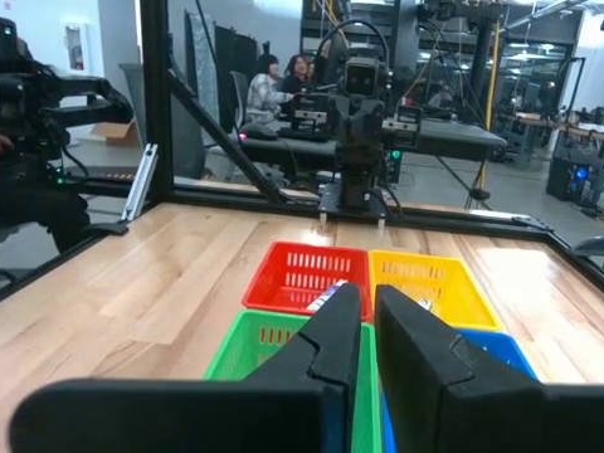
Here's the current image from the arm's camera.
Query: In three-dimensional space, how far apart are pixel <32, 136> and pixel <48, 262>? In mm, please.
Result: Straight line: 373 mm.
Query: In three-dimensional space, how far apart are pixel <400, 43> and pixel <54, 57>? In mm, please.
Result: Straight line: 4584 mm.
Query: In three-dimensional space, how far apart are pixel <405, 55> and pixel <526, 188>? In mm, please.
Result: Straight line: 4039 mm.
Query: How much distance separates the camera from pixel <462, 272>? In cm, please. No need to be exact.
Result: About 45 cm from the camera.
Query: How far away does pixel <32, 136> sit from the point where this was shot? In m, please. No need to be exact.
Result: Pixel <32, 136> sits about 0.78 m away.
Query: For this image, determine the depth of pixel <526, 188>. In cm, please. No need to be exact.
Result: Pixel <526, 188> sits about 453 cm away.
